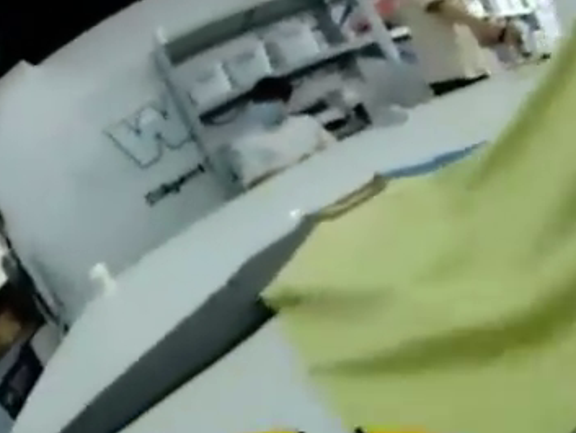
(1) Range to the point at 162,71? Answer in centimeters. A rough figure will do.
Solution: 261 cm
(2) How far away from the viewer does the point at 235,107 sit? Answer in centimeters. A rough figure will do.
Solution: 274 cm
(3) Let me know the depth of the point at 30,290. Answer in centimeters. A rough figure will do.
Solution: 196 cm
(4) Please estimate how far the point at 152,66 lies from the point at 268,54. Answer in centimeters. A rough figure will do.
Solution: 100 cm
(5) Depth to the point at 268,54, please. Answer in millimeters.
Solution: 2363 mm
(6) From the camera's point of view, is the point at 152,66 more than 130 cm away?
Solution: yes
